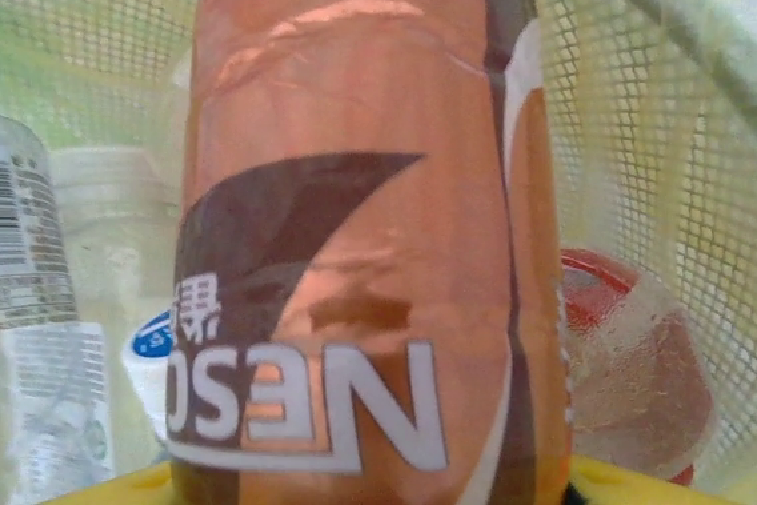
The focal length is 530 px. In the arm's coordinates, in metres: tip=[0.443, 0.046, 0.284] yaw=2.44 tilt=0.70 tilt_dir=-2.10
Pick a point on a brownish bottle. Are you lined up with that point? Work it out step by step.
Brownish bottle: at (368, 400)
Where the gripper would land if lowered vertically: (375, 480)
Error right in the picture: about 0.005 m
Error up in the picture: about 0.014 m
Picture right, in the arm's axes = (cos(yaw), sin(yaw)) = (cos(2.44), sin(2.44)) = (-0.764, 0.645)
Picture up, in the arm's axes = (-sin(yaw), cos(yaw)) = (-0.645, -0.764)
Move = error right * picture right + error up * picture up = 0.005 * (-0.764, 0.645) + 0.014 * (-0.645, -0.764) = (-0.013, -0.007) m
Goal = tip + move = (0.443, 0.046) + (-0.013, -0.007) = (0.430, 0.039) m
Distance to move = sqrt((-0.013)^2 + (-0.007)^2) = 0.015 m
Lined up (within 0.02 m)? 0.015 < 0.02, so yes
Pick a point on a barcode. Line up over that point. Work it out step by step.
Barcode: at (1, 247)
Where the gripper would land if lowered vertically: (375, 480)
Error right in the picture: about -0.092 m
Error up in the picture: about 0.051 m
Picture right, in the arm's axes = (cos(yaw), sin(yaw)) = (cos(2.44), sin(2.44)) = (-0.764, 0.645)
Picture up, in the arm's axes = (-sin(yaw), cos(yaw)) = (-0.645, -0.764)
Move = error right * picture right + error up * picture up = -0.092 * (-0.764, 0.645) + 0.051 * (-0.645, -0.764) = (0.037, -0.098) m
Goal = tip + move = (0.443, 0.046) + (0.037, -0.098) = (0.480, -0.052) m
Distance to move = sqrt(0.037^2 + (-0.098)^2) = 0.105 m
Lined up already (within 0.02 m)? 0.105 >= 0.02, so no
